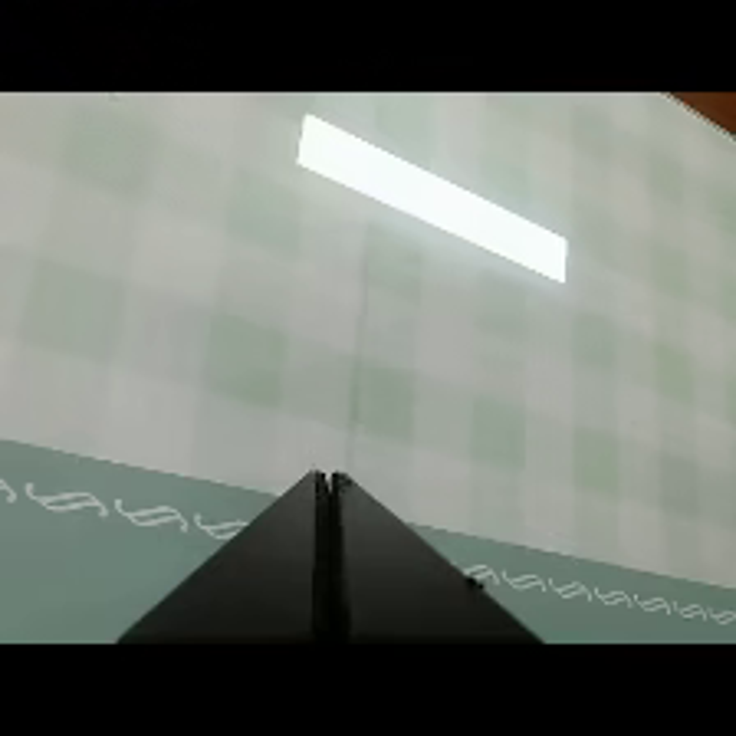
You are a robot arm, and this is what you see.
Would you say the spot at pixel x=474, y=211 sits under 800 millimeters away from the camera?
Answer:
Yes
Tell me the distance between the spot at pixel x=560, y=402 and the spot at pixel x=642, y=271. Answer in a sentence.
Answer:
The actual distance between the spot at pixel x=560, y=402 and the spot at pixel x=642, y=271 is close to 141 millimeters.
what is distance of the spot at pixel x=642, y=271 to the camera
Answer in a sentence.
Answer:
The camera is separated from the spot at pixel x=642, y=271 by 551 millimeters.
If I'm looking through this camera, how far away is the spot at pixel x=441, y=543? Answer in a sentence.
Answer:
Looking through the camera, the spot at pixel x=441, y=543 is about 403 millimeters away.
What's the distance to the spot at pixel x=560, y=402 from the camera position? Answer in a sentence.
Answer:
The distance between the camera and the spot at pixel x=560, y=402 comes out to 475 millimeters.
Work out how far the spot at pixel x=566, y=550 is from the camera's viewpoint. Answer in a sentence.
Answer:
The distance from the camera to the spot at pixel x=566, y=550 is 449 millimeters.
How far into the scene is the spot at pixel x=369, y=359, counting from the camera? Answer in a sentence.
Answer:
The estimated depth of the spot at pixel x=369, y=359 from the camera is 407 millimeters.
